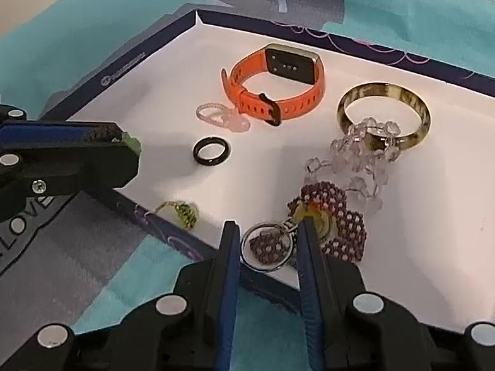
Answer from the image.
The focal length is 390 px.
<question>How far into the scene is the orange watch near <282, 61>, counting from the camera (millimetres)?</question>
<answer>around 280 millimetres</answer>
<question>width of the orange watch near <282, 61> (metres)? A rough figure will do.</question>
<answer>around 0.07 metres</answer>
